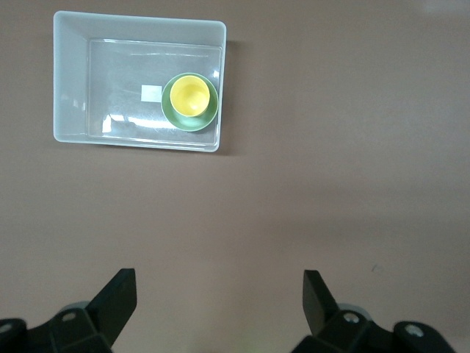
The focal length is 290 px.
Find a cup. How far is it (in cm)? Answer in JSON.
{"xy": [189, 95], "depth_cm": 56.2}
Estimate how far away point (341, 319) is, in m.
0.104
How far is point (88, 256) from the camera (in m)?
0.651
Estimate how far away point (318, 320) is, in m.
0.121
